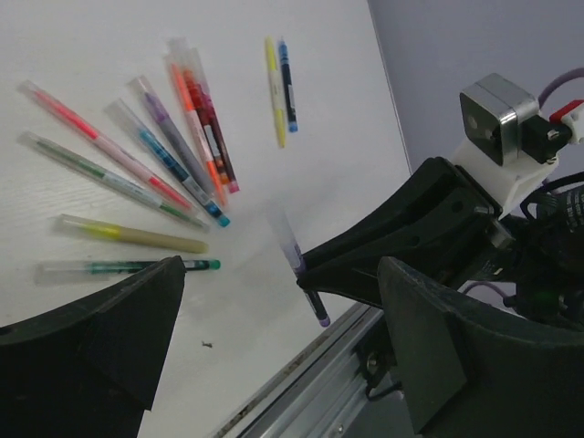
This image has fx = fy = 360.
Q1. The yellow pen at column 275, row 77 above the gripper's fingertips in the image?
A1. Yes.

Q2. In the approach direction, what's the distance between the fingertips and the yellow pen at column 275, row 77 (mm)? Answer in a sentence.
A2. To be level with the yellow pen at column 275, row 77, the gripper must still advance 322 mm.

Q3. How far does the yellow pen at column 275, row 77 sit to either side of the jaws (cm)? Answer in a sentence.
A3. In the left-right direction, the yellow pen at column 275, row 77 is displaced from the claw by 1.6 cm to the left.

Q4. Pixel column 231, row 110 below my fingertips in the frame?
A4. No.

